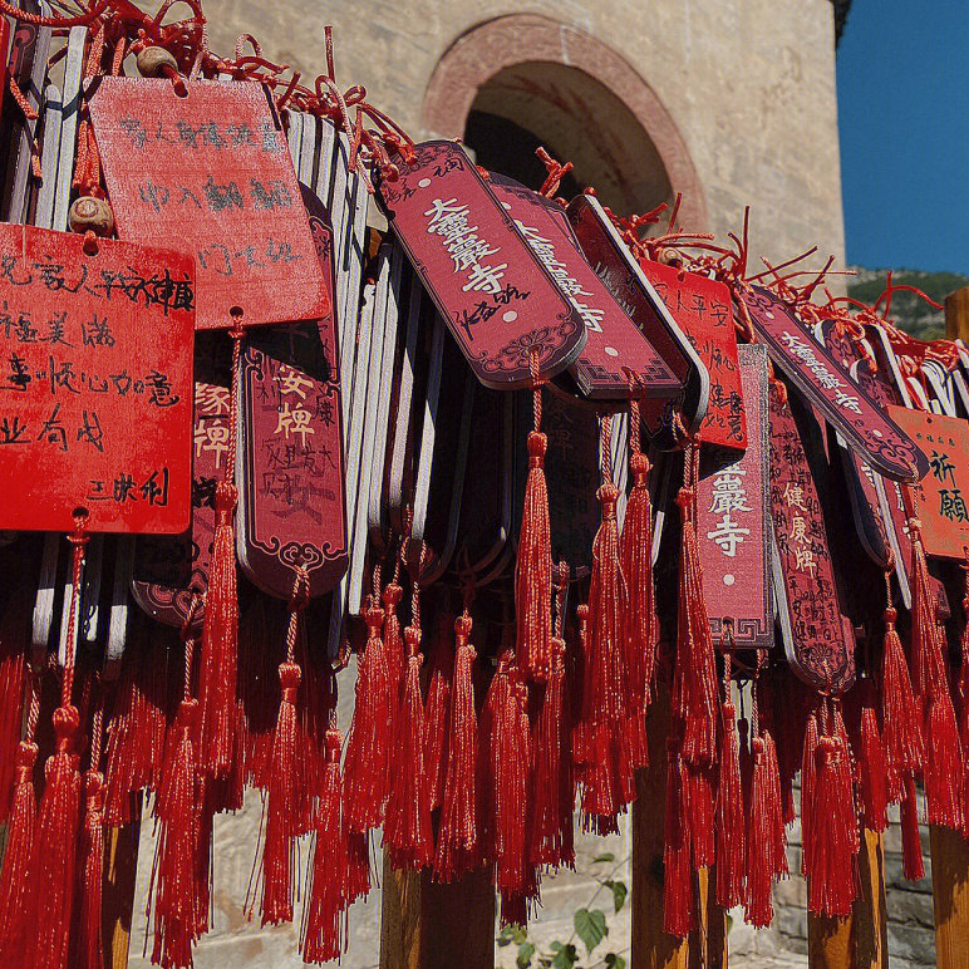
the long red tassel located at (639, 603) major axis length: 4.9in.
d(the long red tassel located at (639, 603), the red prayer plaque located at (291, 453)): 5.0in.
